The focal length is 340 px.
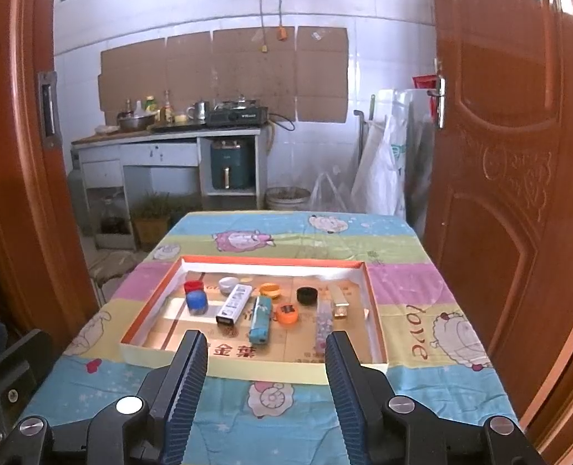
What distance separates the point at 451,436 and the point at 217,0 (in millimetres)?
2513

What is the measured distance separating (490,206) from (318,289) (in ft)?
1.864

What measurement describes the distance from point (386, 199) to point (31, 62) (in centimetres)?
151.5

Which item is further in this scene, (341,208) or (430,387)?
(341,208)

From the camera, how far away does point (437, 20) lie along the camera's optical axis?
3.115 ft

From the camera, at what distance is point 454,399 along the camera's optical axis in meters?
0.307

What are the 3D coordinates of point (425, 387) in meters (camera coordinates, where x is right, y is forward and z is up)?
(0.156, 0.328, -0.168)

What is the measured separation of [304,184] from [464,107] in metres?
1.520

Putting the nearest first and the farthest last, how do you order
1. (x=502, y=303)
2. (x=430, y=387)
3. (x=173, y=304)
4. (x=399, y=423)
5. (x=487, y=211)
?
(x=399, y=423)
(x=430, y=387)
(x=173, y=304)
(x=502, y=303)
(x=487, y=211)

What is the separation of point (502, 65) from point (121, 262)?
1.542m

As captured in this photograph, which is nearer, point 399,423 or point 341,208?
point 399,423

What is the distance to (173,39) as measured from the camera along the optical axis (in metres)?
2.025

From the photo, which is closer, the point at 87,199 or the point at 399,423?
the point at 399,423

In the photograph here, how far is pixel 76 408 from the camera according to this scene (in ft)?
0.922

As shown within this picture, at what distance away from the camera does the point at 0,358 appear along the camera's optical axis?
89 mm

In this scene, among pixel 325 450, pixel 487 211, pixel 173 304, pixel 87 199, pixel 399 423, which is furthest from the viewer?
pixel 87 199

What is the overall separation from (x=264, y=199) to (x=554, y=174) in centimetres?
168.2

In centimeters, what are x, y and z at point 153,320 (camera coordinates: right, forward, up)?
(-18.0, 42.8, -11.8)

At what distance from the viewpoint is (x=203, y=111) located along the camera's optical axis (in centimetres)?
213.9

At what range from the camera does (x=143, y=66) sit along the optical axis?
210.4 centimetres

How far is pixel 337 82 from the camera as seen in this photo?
2.099 meters

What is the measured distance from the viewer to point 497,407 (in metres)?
0.287

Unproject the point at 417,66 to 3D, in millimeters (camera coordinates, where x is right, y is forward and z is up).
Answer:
(894, 2011, 1132)
